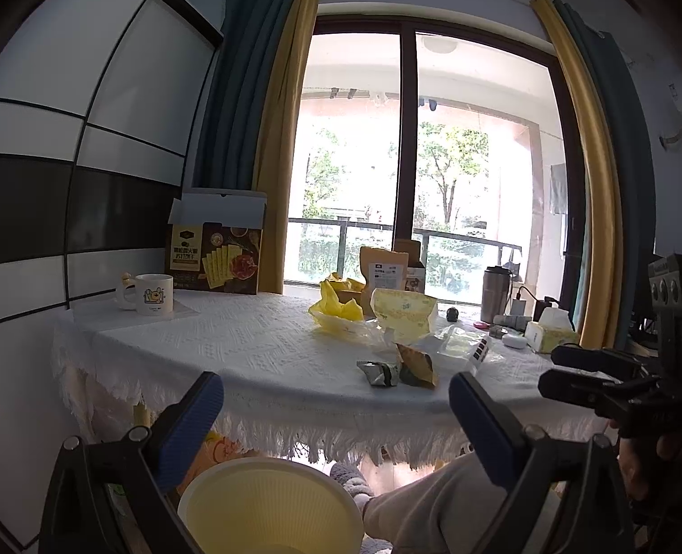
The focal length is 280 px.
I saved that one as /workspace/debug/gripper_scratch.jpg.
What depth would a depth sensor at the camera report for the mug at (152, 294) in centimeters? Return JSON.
{"result_cm": 51}

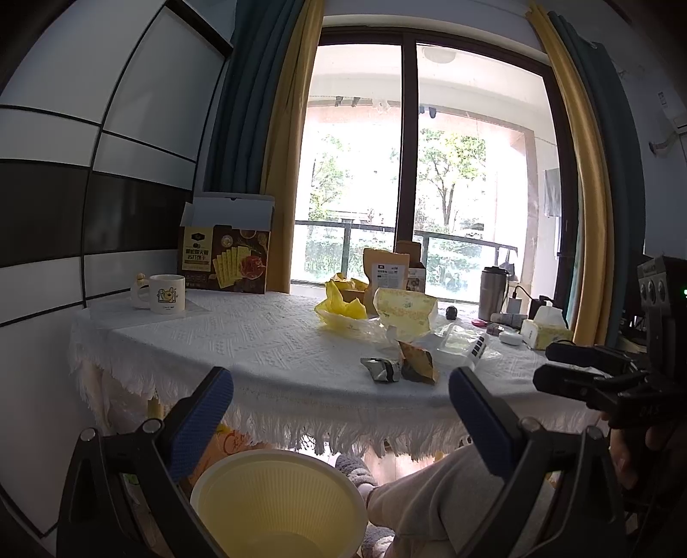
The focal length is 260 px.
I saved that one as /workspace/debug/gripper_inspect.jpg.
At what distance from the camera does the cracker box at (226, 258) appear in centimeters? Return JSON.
{"result_cm": 83}

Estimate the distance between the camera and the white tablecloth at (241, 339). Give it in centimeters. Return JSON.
{"result_cm": 46}

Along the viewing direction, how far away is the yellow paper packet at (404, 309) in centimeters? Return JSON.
{"result_cm": 50}

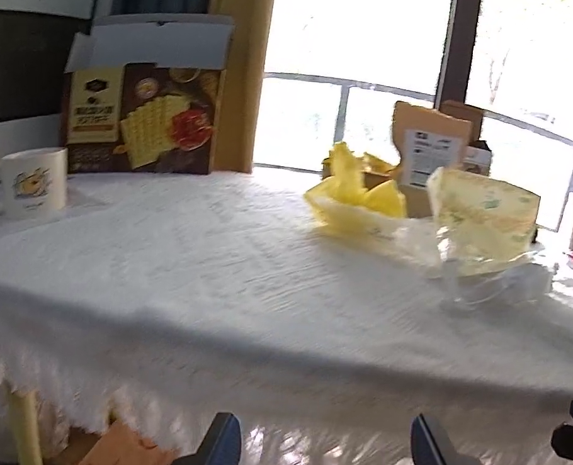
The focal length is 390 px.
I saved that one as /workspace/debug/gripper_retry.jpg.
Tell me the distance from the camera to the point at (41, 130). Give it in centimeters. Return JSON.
{"result_cm": 75}

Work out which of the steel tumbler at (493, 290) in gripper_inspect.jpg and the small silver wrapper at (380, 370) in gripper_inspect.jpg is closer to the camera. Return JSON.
{"result": "small silver wrapper"}

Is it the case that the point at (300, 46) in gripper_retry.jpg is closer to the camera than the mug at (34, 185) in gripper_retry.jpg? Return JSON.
{"result": false}

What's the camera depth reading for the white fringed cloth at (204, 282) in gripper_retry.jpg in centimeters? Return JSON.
{"result_cm": 30}

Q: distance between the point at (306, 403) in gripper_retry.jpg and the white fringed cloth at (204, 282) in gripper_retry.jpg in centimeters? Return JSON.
{"result_cm": 13}

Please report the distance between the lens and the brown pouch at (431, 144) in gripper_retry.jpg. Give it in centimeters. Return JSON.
{"result_cm": 59}

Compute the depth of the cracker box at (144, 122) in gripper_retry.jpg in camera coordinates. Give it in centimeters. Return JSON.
{"result_cm": 71}

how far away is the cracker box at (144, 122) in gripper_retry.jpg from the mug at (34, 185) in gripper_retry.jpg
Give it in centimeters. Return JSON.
{"result_cm": 33}

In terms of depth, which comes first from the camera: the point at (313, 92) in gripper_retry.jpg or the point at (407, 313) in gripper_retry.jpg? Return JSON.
{"result": "point at (407, 313) in gripper_retry.jpg"}

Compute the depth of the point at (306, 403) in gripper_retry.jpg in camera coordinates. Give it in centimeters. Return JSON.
{"result_cm": 22}

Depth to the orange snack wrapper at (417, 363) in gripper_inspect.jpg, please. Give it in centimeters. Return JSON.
{"result_cm": 36}

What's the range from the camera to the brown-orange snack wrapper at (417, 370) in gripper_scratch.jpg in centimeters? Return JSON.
{"result_cm": 35}

